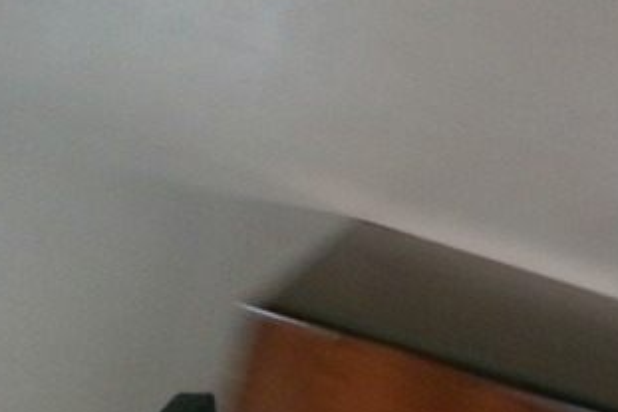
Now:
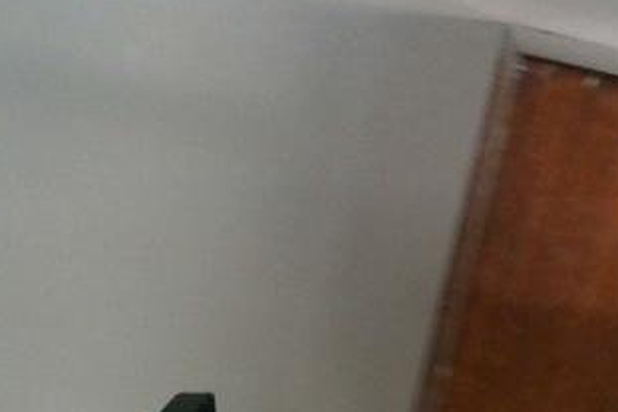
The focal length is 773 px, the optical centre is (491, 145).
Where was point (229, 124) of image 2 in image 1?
[85, 291]
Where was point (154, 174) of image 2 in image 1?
[4, 335]
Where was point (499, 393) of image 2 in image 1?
out of view
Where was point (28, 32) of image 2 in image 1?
out of view
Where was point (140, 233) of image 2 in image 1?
out of view
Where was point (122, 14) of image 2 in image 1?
out of view
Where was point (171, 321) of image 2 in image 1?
out of view
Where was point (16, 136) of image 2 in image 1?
out of view
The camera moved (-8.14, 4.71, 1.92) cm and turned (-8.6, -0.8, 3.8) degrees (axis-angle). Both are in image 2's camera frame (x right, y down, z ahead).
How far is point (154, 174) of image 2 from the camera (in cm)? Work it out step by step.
In image 1: (4, 335)
Lens distortion: small
Without the rotation = (4, 335) rotated by (8.6, 0.8, -3.8) degrees = (41, 245)
Shift in x = 41 - 154 = -113 px
Pixels from centre = 41 - 491 = -450 px
Depth = (focal length × move right - pixels from centre × move ahead) / shift = (773 × (-8.14) - (-450) × 1.92) / (-113) = (-6292.22 - (-864)) / (-113) = -5428.22 / (-113) = 48.0 cm
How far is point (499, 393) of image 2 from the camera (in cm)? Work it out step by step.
In image 1: out of view, so can't triangulate
Depth by eye ≈ 27.1 cm
